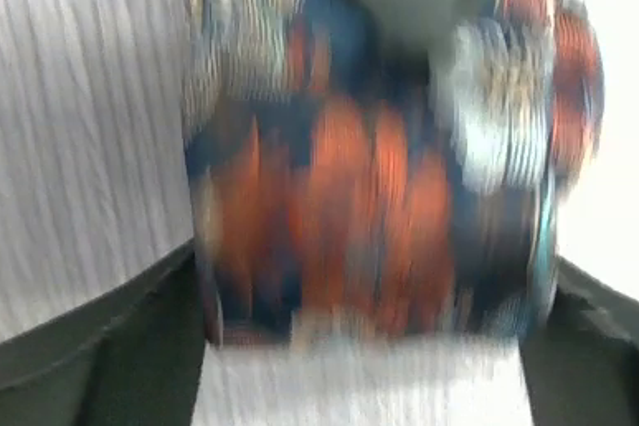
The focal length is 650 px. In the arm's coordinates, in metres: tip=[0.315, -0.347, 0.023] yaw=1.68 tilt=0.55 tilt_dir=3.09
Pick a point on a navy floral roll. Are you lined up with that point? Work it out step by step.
Navy floral roll: pixel (375, 197)
Where the gripper would land: (365, 235)
Offset right in the image: about -0.004 m
Offset up in the image: about 0.032 m
Image right, in the arm's axes = (cos(yaw), sin(yaw)) = (cos(1.68), sin(1.68)) = (-0.109, 0.994)
Image up, in the arm's axes = (-sin(yaw), cos(yaw)) = (-0.994, -0.109)
Move = offset right * image right + offset up * image up = -0.004 * (-0.109, 0.994) + 0.032 * (-0.994, -0.109) = (-0.031, -0.007) m
Goal = tip + move = (0.315, -0.347) + (-0.031, -0.007) = (0.284, -0.354) m
Length of the move = sqrt((-0.031)^2 + (-0.007)^2) = 0.032 m
Lined up (within 0.02 m)? 0.032 >= 0.02, so no
